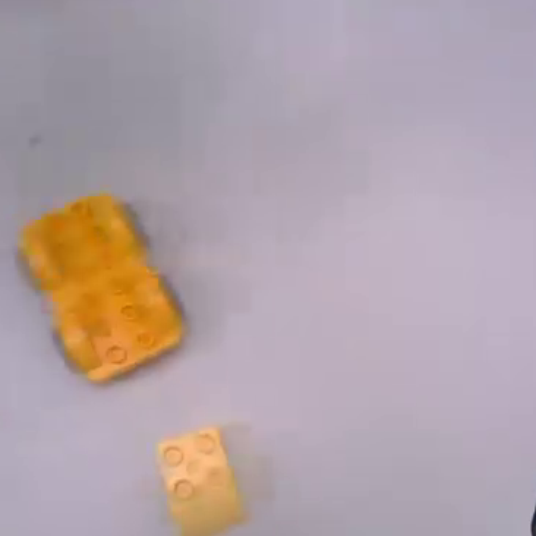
1. Would a 20 centimeters advance of the TCP along its approach vector fall short of the pale yellow plastic four-stud brick @ (204, 503)?
No
2. The pale yellow plastic four-stud brick @ (204, 503) — left of the gripper or not?
Yes
